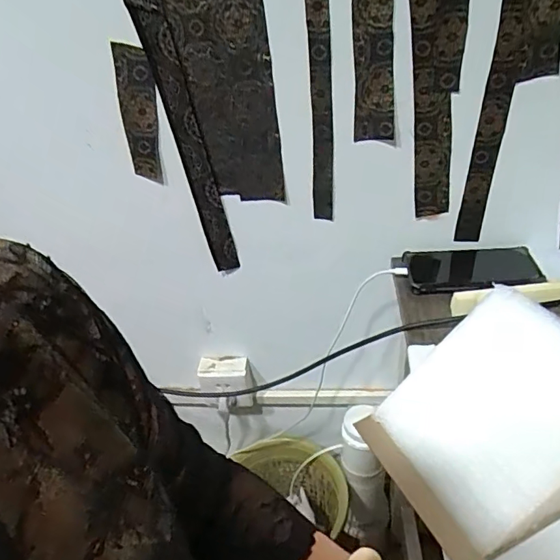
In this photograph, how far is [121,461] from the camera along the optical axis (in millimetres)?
253

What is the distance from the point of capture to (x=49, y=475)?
0.710 ft

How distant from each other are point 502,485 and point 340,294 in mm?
403

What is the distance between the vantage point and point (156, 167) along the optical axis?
69.9cm

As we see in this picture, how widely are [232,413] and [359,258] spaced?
0.445 m

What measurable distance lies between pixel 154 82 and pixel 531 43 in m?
0.433

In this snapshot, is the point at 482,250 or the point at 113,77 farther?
the point at 482,250

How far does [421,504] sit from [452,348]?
0.484 feet

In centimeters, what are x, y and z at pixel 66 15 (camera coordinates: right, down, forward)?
(-25.6, -31.7, 61.1)

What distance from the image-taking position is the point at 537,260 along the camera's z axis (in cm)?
66.9

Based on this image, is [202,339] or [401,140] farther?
[202,339]

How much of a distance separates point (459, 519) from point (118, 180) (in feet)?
1.962

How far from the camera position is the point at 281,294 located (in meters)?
0.809

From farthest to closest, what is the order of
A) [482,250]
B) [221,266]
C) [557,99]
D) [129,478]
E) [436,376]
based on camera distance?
[221,266], [482,250], [557,99], [436,376], [129,478]

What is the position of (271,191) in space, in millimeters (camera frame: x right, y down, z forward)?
(-12, -122, 706)

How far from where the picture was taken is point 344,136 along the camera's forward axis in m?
0.652

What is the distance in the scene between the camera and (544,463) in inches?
16.22

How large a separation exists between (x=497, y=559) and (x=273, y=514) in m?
0.183

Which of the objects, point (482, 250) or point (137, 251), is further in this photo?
point (137, 251)

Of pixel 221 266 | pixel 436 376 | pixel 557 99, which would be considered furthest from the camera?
pixel 221 266

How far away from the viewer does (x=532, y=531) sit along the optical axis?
414 mm

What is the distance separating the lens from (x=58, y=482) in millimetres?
219

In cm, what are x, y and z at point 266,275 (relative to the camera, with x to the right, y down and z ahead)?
(-2.1, -0.8, 79.3)
